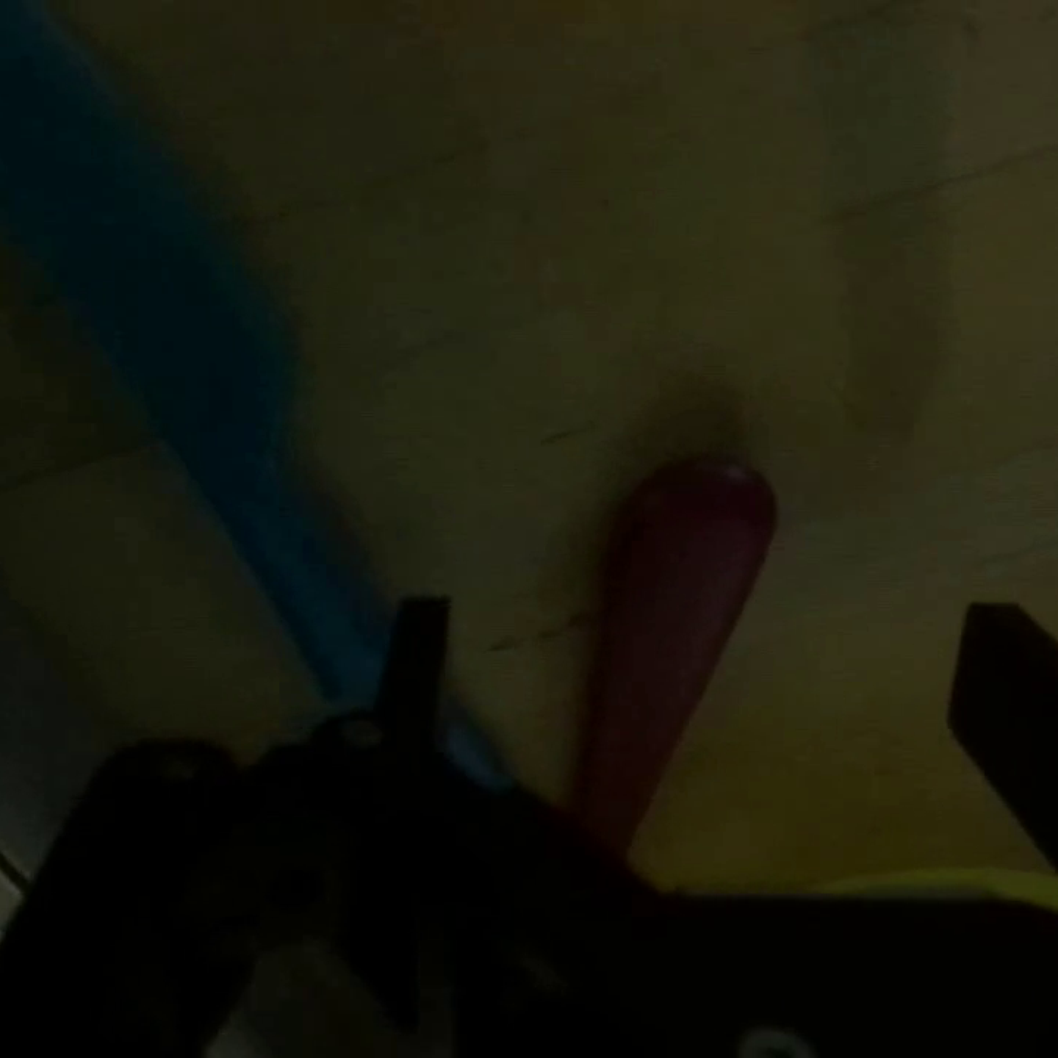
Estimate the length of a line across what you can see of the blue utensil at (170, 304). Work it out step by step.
Physical size ~ 2.3 cm
Edge pixels: (103, 353), (240, 256)
Apparent size = sqrt((240 - 103)**2 + (353 - 256)**2) = 168 px
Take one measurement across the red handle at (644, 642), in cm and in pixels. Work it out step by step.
Physical size ~ 2.2 cm
Edge pixels: (593, 619), (712, 673)
Apparent size = sqrt((712 - 593)**2 + (673 - 619)**2) = 131 px
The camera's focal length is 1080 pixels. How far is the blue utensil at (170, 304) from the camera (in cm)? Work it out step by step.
Depth = focal length * physical size / apparent size = 1080 * 2.3 / 168 = 14.8 cm
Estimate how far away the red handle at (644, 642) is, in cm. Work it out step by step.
Depth = focal length * physical size / apparent size = 1080 * 2.2 / 131 = 18.1 cm
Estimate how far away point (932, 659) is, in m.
0.187
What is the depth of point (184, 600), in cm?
16.6
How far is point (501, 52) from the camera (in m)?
0.124
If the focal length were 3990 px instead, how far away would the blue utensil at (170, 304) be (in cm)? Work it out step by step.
Depth = focal length * physical size / apparent size = 3990 * 2.3 / 168 = 54.6 cm
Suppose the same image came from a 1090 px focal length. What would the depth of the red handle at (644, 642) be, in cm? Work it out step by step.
Depth = focal length * physical size / apparent size = 1090 * 2.2 / 131 = 18.3 cm
